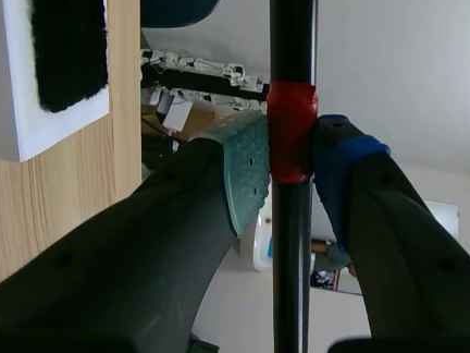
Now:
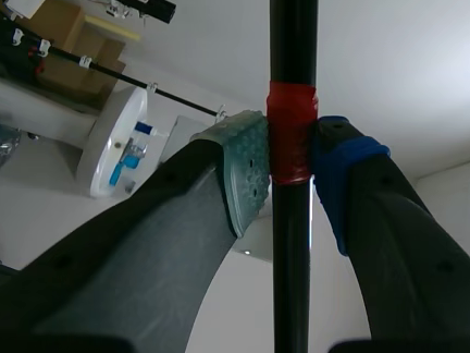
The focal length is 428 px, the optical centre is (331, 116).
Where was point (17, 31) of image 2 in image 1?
[174, 142]
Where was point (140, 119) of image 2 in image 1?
hidden
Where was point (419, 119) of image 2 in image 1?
out of view
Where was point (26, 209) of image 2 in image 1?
[209, 291]
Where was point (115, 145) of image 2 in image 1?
[266, 221]
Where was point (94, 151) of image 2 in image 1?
[249, 229]
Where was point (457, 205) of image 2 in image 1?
out of view
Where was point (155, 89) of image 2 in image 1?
hidden
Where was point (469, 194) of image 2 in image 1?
out of view
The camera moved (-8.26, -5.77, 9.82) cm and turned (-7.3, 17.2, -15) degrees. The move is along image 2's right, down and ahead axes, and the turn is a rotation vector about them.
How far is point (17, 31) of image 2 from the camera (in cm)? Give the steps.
Match in image 1: (174, 142)
Lens distortion: too large to triangulate
Estimated depth ≈ 163.3 cm
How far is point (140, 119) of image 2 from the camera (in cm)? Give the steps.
Match in image 1: hidden, so can't triangulate
Estimated depth ≈ 239.4 cm
